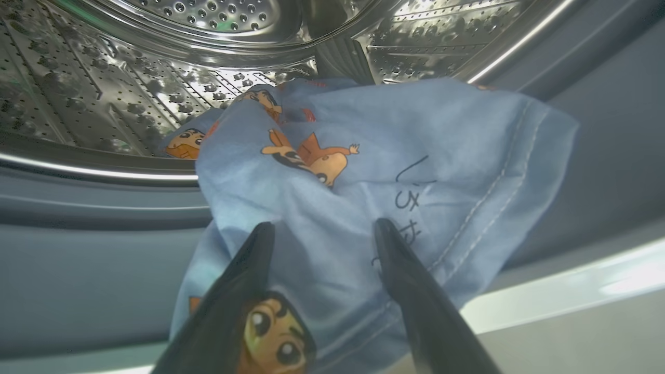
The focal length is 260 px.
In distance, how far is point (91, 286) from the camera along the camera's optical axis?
3.75 inches

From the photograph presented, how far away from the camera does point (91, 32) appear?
0.286 meters

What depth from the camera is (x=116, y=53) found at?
0.298 metres

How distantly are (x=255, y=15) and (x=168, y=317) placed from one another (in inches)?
14.64

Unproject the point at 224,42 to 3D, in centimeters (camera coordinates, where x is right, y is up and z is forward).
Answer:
(-15.0, 19.4, 36.3)

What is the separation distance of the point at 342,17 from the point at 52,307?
1.336ft

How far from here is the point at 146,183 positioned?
5.37 inches

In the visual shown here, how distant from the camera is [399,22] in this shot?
13.43 inches

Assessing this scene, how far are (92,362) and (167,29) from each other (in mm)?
387

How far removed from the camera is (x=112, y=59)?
29.3 centimetres

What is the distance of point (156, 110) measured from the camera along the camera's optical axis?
298 mm

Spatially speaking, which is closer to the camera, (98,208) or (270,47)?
(98,208)

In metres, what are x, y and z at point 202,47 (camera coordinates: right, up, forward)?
(-0.181, 0.187, 0.360)

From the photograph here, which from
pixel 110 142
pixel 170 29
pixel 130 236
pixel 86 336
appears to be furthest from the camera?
pixel 170 29

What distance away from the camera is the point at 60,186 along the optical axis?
4.47 inches

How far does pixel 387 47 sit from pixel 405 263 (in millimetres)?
335

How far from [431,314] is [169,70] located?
402 mm

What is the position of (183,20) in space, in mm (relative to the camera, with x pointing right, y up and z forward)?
(-194, 210, 333)

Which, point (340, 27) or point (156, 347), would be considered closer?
point (156, 347)

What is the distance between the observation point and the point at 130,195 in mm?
128

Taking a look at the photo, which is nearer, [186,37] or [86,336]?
[86,336]

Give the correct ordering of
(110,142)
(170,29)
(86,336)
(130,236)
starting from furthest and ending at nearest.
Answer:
1. (170,29)
2. (110,142)
3. (130,236)
4. (86,336)
